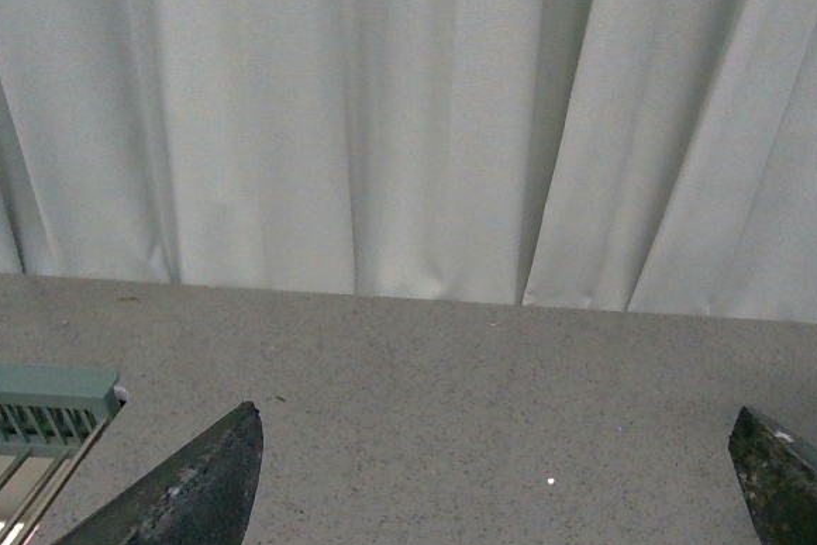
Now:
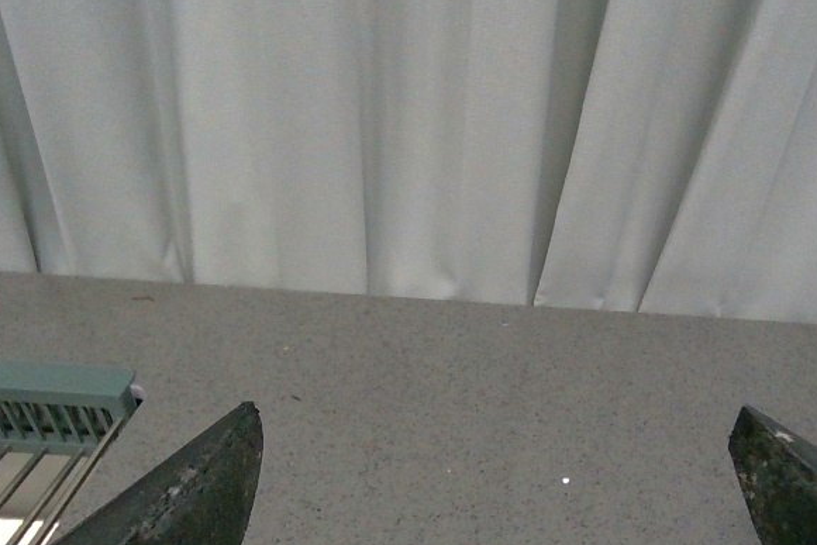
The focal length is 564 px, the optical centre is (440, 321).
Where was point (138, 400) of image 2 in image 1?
[122, 402]
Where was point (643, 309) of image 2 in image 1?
[631, 308]
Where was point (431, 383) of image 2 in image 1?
[417, 384]
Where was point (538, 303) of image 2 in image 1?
[527, 302]
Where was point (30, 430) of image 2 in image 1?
[13, 432]
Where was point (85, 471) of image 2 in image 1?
[67, 473]
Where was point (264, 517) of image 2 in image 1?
hidden
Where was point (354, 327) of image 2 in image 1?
[341, 327]
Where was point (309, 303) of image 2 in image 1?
[296, 303]
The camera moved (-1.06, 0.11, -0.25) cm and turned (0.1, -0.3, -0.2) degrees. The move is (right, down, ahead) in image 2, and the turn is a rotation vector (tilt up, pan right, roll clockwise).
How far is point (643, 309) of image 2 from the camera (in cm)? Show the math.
In image 1: (631, 308)
Lens distortion: small
Corrected for the turn = (631, 308) rotated by (-0.1, 0.3, 0.2) degrees = (634, 310)
Shift in x = 634 - 643 = -9 px, too small to triangulate
Estimated depth ≈ 65.7 cm
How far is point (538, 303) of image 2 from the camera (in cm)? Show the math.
In image 1: (527, 302)
Lens distortion: small
Corrected for the turn = (527, 302) rotated by (-0.1, 0.3, 0.2) degrees = (530, 303)
Shift in x = 530 - 538 = -8 px, too small to triangulate
Estimated depth ≈ 65.4 cm
